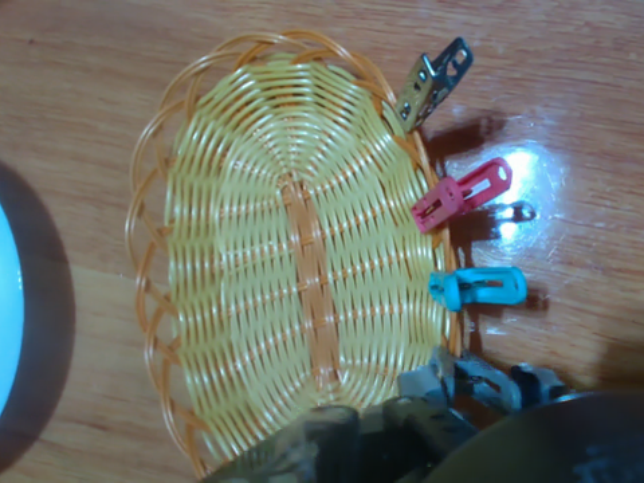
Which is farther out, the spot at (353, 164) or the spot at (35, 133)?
The spot at (35, 133).
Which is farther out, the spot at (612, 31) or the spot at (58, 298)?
The spot at (58, 298).
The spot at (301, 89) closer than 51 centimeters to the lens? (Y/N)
Y.
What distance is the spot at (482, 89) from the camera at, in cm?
27.6 centimeters.
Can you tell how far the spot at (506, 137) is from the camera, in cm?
27.1 centimeters.
